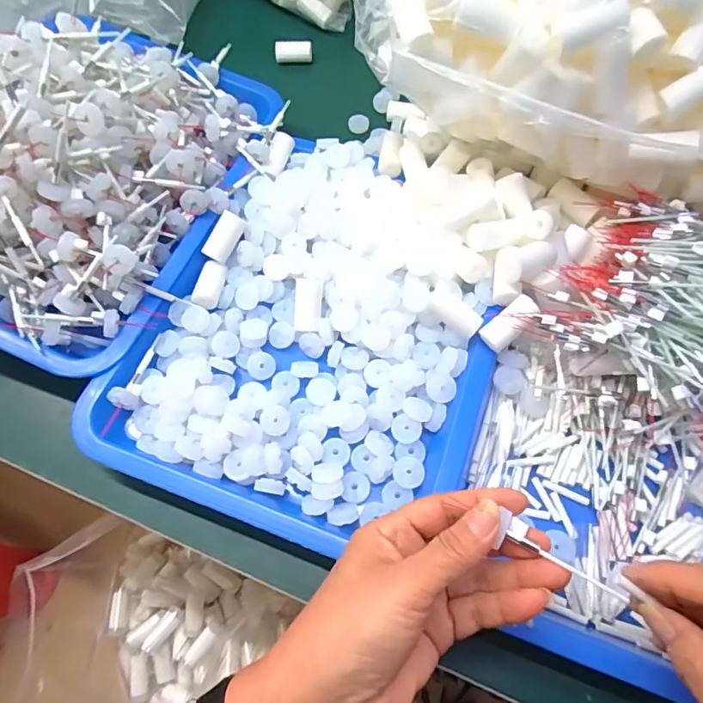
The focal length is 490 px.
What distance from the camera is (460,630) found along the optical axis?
24.7cm

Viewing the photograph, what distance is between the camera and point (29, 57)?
358 mm

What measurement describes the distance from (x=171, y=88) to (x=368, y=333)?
0.275m

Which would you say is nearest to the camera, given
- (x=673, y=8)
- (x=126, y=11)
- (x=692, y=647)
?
(x=692, y=647)

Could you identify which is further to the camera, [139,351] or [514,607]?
[139,351]

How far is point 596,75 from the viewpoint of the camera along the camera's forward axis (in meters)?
0.310

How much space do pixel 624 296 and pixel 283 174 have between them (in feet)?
0.951

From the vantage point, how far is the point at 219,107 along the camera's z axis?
458 mm

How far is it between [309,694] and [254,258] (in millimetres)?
302

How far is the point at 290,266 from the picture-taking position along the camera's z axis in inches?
15.86

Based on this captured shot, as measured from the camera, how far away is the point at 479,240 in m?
0.359

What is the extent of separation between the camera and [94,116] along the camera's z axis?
0.346 metres

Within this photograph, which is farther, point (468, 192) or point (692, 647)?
point (468, 192)

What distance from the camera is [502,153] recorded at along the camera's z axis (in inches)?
16.02

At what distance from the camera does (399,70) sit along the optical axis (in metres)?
0.331

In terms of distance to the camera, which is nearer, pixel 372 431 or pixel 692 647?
pixel 692 647

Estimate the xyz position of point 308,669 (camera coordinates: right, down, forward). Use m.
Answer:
(-0.018, 0.132, 0.205)

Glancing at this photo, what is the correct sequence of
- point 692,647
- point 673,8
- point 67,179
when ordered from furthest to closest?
point 67,179
point 673,8
point 692,647

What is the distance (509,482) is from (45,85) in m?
0.431

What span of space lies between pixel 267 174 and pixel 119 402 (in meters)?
0.229

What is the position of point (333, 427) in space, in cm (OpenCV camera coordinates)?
(-1.2, 5.4, 34.8)

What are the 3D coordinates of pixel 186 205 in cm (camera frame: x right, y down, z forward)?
(-13.3, -11.7, 39.7)

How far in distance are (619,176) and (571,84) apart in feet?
0.263
